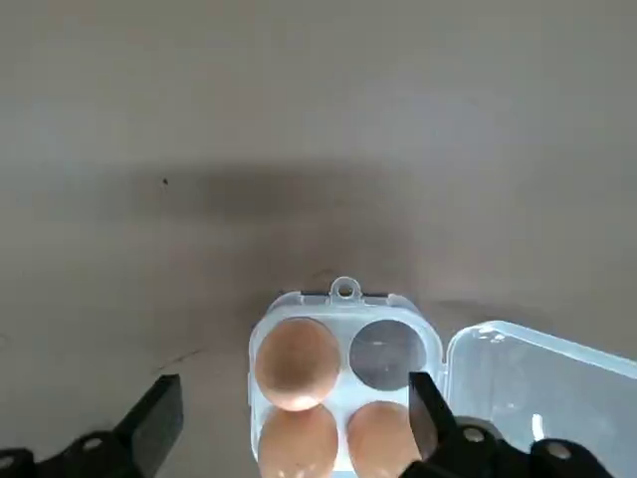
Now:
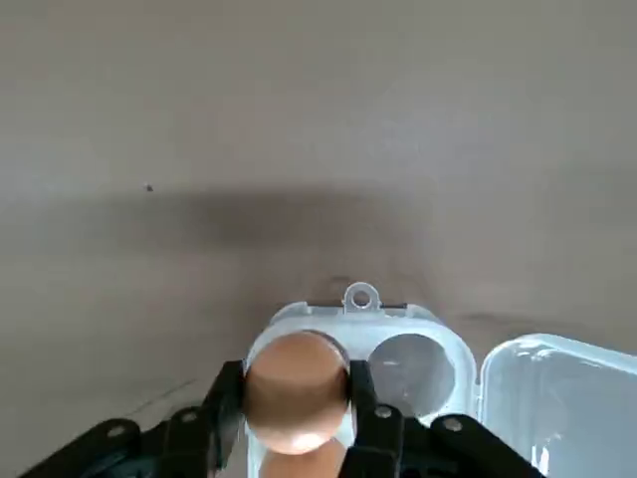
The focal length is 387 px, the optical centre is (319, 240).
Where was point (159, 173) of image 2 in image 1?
[173, 176]
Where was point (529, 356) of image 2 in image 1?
[488, 339]
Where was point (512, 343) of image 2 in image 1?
[472, 328]
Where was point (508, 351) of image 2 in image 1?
[469, 335]
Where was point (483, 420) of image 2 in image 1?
[449, 392]
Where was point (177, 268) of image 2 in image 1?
[189, 259]
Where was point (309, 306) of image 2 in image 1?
[301, 295]
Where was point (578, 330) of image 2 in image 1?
[536, 318]
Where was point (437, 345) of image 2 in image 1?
[411, 329]
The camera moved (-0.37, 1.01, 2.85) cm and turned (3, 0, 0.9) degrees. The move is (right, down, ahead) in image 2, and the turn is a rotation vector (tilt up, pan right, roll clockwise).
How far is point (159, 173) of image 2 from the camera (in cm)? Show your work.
Same point in image 1: (173, 176)
Lens distortion: small
Without the rotation = (173, 176) rotated by (-3, 0, -0.9) degrees = (173, 199)
Disparity in y = 199 - 173 = 26 px
Pixels from centre = 199 - 240 = -41 px
Depth = (focal length × move down - pixels from centre × move ahead) / disparity = (387 × 1.01 - (-41) × 2.85) / 26 = (390.87 - (-116.85)) / 26 = 507.72 / 26 = 19.5 cm
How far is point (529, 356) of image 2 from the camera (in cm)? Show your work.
Same point in image 1: (488, 339)
Lens distortion: small
Without the rotation = (488, 339) rotated by (-3, 0, -0.9) degrees = (492, 358)
Disparity in x = 492 - 529 = -37 px
Pixels from centre = 492 - 319 = 173 px
Depth = (focal length × move right - pixels from centre × move ahead) / disparity = (387 × (-0.37) - 173 × 2.85) / (-37) = (-143.19 - 493.05) / (-37) = -636.24 / (-37) = 17.2 cm
